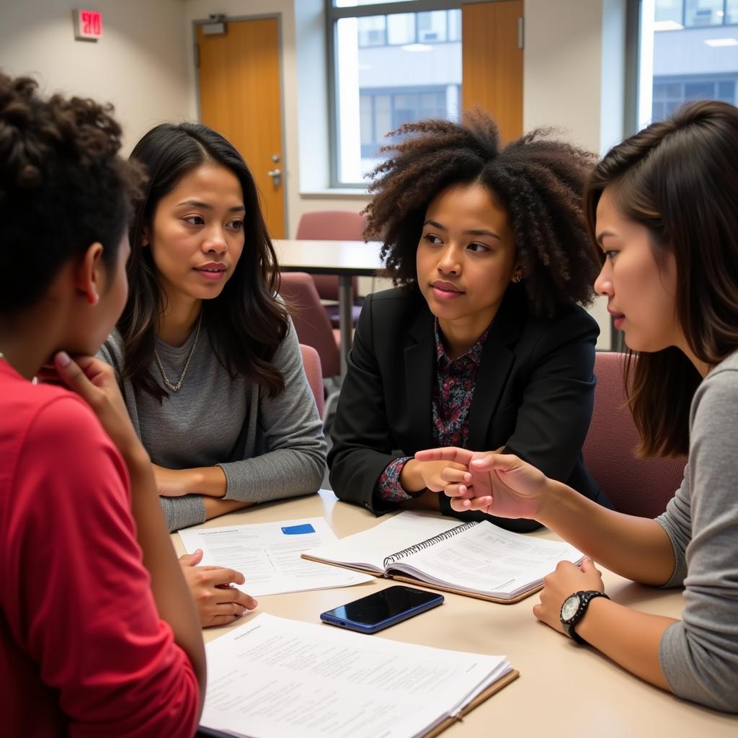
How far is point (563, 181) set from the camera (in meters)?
1.90

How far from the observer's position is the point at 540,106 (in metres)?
6.28

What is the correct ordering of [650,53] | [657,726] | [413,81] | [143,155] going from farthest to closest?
[413,81] > [650,53] > [143,155] > [657,726]

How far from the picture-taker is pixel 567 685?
1108 mm

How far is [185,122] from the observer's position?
1.96 m

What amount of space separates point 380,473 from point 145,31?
680cm

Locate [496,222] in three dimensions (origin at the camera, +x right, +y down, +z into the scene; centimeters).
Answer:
(26, -30, 186)

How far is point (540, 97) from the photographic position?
627 cm

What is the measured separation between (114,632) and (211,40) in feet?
26.0

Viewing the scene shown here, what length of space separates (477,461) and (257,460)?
60 cm

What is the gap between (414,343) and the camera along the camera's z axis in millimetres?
1985

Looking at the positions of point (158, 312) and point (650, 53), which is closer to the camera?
point (158, 312)

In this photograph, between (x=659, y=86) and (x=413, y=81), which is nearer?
(x=659, y=86)

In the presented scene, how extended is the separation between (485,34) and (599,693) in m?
6.33

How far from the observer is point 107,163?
84cm

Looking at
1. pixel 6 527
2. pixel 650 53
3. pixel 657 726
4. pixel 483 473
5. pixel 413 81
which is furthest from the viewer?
pixel 413 81

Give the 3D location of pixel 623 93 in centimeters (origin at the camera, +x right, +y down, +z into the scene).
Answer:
(175, -190, 631)

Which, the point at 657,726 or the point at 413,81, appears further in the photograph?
the point at 413,81

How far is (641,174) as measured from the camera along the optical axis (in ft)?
3.93

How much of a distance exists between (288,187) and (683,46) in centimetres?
333

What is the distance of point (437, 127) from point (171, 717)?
1.50m

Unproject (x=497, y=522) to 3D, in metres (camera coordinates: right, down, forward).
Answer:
(0.24, 0.28, 1.69)

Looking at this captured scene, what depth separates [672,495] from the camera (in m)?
1.85
